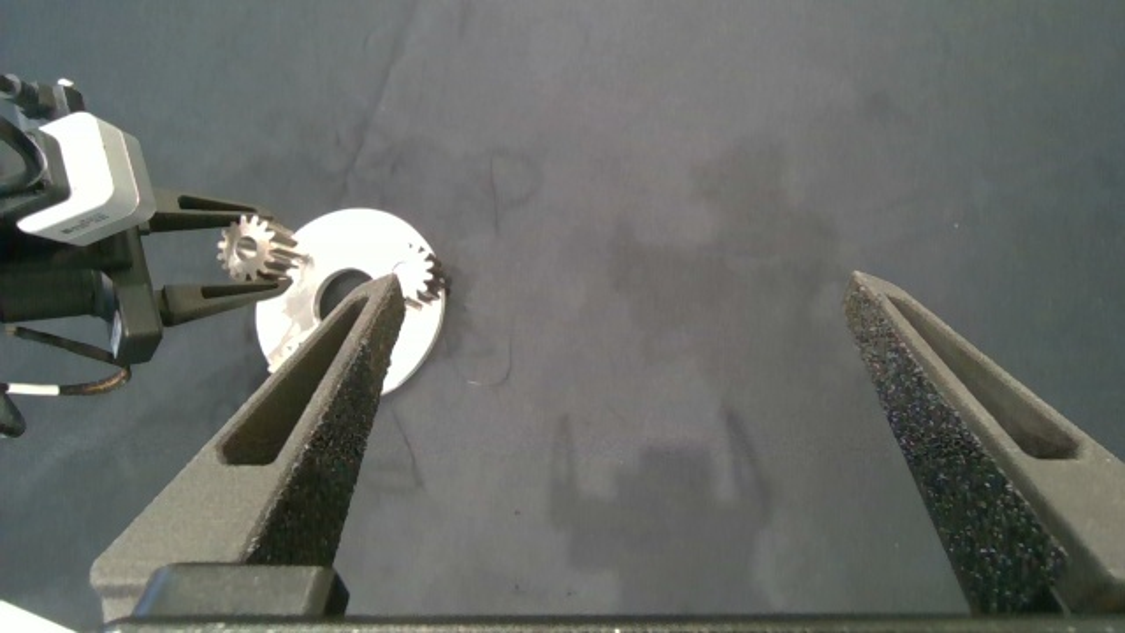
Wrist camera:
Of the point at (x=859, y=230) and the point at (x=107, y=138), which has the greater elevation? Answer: The point at (x=107, y=138).
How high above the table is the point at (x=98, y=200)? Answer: 7.2 inches.
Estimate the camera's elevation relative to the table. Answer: 14.6 inches.
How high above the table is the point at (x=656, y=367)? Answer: 0.0 inches.
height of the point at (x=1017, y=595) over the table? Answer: 11.1 inches.
